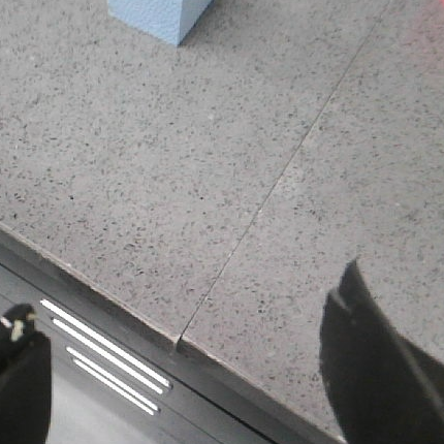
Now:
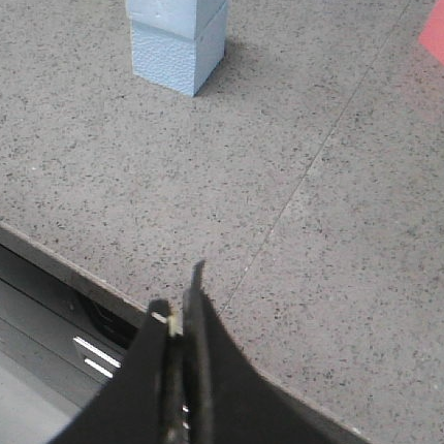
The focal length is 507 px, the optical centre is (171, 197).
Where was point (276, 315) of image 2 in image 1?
[260, 308]
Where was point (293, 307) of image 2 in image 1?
[280, 299]
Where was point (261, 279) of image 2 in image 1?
[246, 267]
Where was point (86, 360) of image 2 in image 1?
[53, 320]
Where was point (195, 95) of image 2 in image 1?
[180, 45]
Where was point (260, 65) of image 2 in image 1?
[255, 11]
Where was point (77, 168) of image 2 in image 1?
[41, 129]
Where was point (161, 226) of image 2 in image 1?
[136, 202]
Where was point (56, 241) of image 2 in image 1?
[14, 216]
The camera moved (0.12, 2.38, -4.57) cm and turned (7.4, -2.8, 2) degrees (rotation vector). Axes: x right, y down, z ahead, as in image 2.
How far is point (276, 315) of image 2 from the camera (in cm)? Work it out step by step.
Match in image 1: (260, 308)
Lens distortion: small
Corrected for the turn = (260, 308) rotated by (-7.4, 2.8, -2) degrees = (295, 377)
Disparity in y = 377 - 315 = 62 px
Pixels from centre = 377 - 197 = 180 px
Depth = (focal length * move down - pixels from centre * move ahead) / disparity = (507 * 2.38 - 180 * (-4.57)) / 62 = (1206.66 - (-822.6)) / 62 = 2029.26 / 62 = 32.7 cm
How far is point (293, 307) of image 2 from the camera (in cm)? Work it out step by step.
Match in image 1: (280, 299)
Lens distortion: small
Corrected for the turn = (280, 299) rotated by (-7.4, 2.8, -2) degrees = (315, 367)
Disparity in y = 367 - 307 = 60 px
Pixels from centre = 367 - 197 = 170 px
Depth = (focal length * move down - pixels from centre * move ahead) / disparity = (507 * 2.38 - 170 * (-4.57)) / 60 = (1206.66 - (-776.9)) / 60 = 1983.56 / 60 = 33.1 cm
